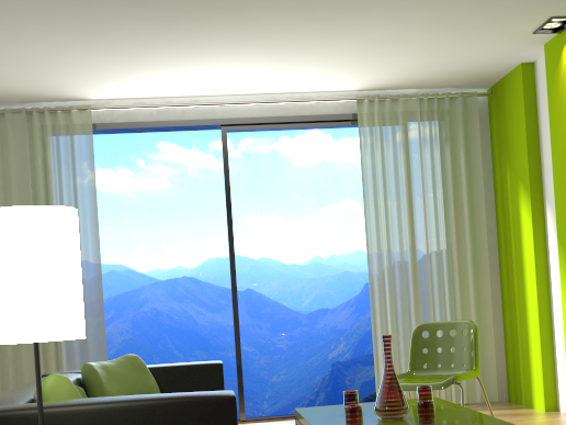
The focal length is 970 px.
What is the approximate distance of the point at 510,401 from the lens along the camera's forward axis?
7.93 m

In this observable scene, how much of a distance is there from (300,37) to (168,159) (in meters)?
7.98

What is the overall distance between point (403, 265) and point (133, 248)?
22.2 feet

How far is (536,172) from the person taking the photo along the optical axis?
729cm

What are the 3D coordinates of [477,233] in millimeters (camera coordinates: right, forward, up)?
(1612, 7993, -171)

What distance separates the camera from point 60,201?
7.77m

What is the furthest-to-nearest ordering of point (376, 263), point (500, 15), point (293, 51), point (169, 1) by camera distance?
point (376, 263)
point (293, 51)
point (500, 15)
point (169, 1)

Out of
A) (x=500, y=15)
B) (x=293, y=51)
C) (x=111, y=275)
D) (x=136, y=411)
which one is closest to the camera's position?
(x=136, y=411)

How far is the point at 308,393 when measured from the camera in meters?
14.0

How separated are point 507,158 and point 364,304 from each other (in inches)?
256

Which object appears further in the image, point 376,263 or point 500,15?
point 376,263

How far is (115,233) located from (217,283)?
160cm

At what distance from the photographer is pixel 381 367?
782 centimetres

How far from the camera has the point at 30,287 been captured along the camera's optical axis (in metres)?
2.85

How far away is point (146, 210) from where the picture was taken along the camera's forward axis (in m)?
14.0

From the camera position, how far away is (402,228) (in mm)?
7962

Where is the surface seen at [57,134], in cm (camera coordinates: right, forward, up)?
(-176, 781, 60)

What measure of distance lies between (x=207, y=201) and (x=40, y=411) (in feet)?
37.0

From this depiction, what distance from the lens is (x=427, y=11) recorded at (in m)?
5.96

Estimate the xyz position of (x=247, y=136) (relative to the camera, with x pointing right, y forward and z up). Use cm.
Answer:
(-51, 1434, 109)

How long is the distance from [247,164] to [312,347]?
282 centimetres

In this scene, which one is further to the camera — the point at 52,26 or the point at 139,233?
the point at 139,233

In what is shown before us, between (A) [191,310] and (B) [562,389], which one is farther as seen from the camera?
(A) [191,310]
